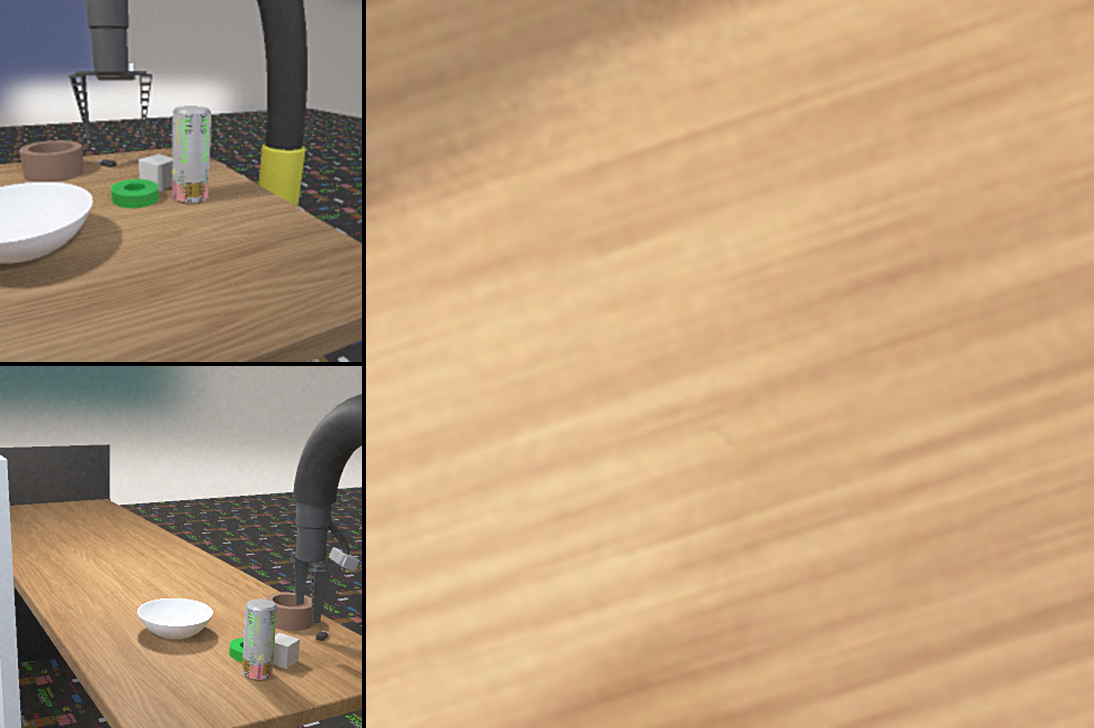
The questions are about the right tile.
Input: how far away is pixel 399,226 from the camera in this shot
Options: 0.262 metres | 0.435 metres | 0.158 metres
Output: 0.158 metres
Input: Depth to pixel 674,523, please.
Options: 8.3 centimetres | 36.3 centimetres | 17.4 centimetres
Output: 17.4 centimetres
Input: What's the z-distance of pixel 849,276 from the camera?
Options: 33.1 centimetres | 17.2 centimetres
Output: 17.2 centimetres
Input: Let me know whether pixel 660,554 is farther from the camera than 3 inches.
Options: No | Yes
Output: Yes
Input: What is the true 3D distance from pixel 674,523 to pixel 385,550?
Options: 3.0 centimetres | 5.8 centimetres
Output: 3.0 centimetres
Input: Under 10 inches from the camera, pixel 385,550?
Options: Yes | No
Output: Yes
